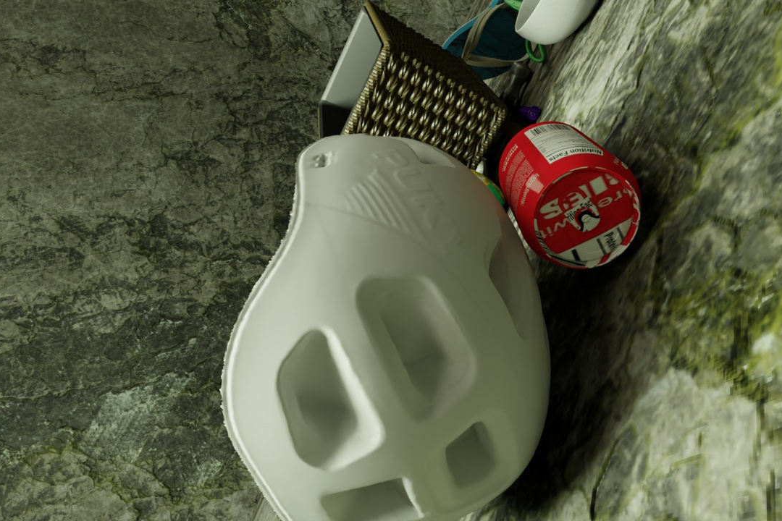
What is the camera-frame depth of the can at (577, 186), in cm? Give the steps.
Opposite edges: (568, 124), (568, 267)
Physical size across the view ≈ 9.7 cm
Size in the image = 267 - 124 = 143 px
Focal length ≈ 660 px
Distance = focal length * physical size / size in the image = 660 * 9.7 / 143 = 44.8 cm
